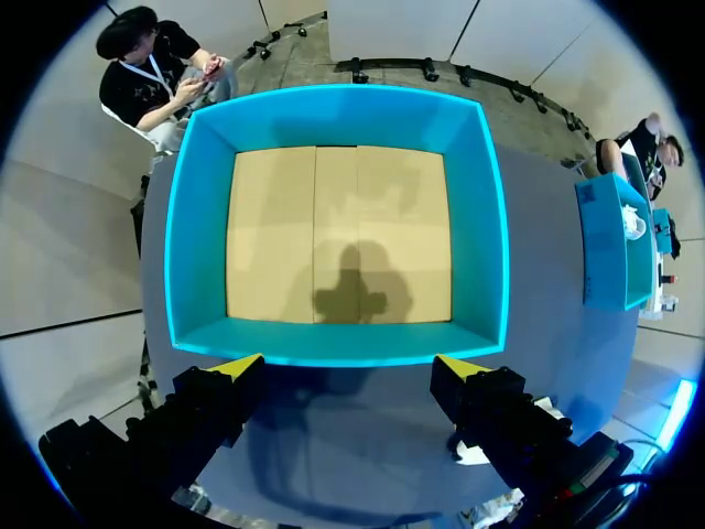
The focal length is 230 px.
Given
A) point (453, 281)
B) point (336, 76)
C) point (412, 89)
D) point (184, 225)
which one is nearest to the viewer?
point (412, 89)

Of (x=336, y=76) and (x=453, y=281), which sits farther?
(x=336, y=76)

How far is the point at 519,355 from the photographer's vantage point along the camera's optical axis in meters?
0.347

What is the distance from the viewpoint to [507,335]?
1.138 feet

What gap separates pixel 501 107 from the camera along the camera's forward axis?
3.733ft

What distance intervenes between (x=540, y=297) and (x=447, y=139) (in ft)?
1.133

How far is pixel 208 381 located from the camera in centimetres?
6.2

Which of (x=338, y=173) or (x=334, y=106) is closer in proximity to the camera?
(x=334, y=106)

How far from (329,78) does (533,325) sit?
5.297 ft

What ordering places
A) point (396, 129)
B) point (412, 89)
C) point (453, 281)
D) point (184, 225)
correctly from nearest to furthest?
point (412, 89) → point (184, 225) → point (396, 129) → point (453, 281)

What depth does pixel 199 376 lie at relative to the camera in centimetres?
6.3

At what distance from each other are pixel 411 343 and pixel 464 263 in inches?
5.45

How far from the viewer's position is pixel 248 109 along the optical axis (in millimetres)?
227

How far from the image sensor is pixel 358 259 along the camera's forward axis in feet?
1.113

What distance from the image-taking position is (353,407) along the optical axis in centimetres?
34.3

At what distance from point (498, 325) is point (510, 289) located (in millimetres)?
190

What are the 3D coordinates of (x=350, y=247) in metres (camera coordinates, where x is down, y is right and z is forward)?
(-0.033, 0.001, 0.339)

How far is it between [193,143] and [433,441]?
24.78 inches

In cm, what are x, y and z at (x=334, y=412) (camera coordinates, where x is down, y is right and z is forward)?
(24.3, -2.7, 34.3)

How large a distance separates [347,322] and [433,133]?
1.013 ft

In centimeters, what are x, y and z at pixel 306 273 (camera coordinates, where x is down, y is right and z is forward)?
(0.6, -6.4, 33.8)

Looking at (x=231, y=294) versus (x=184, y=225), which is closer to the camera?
(x=184, y=225)

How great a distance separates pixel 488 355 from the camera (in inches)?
13.64
